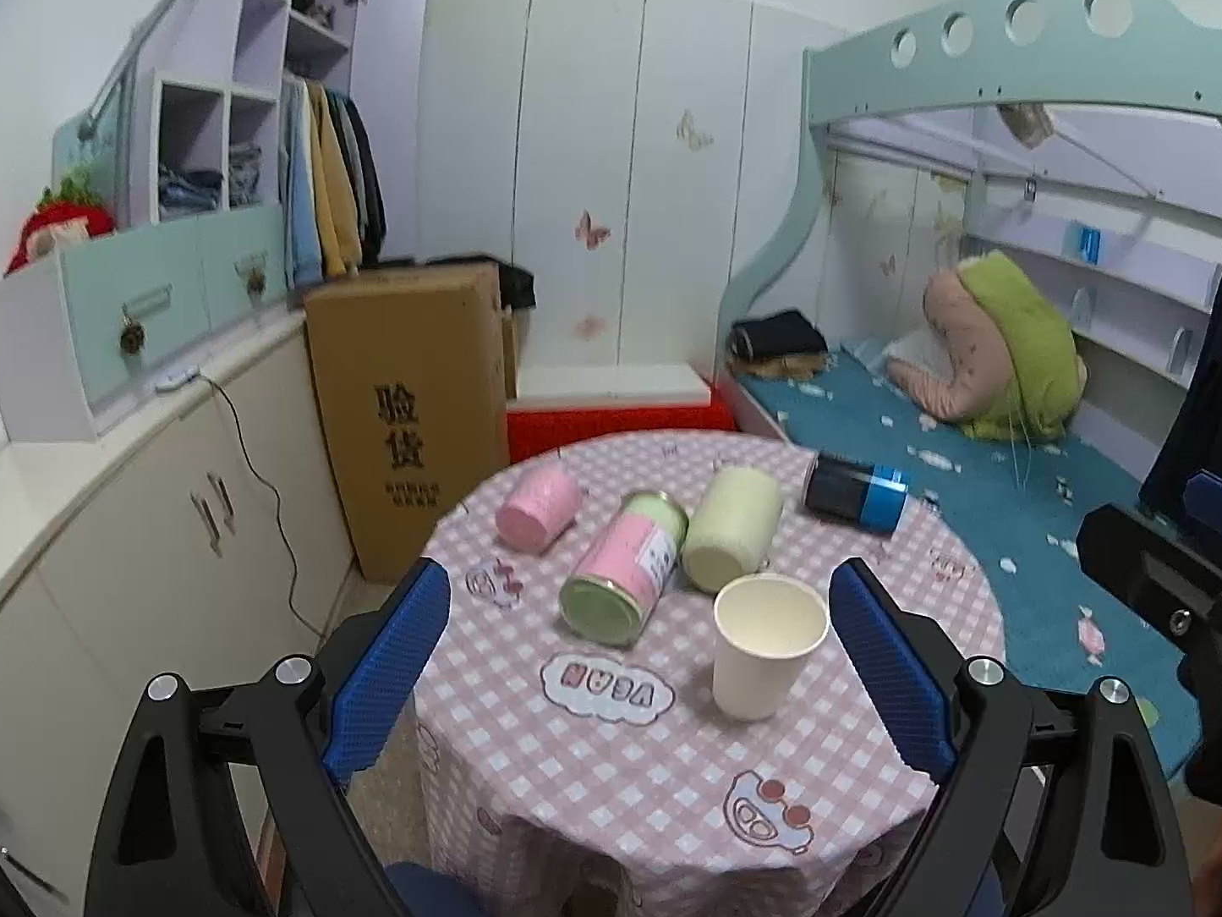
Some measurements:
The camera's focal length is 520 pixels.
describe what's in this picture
A gripper with blue pads is in front of a round cloth-covered table holding a white cup and several cylindrical containers, in a bedroom with a bunk bed and cabinets.
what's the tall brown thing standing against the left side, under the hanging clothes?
It's a large cardboard box with black Chinese characters on it.
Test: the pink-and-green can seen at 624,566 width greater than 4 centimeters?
yes
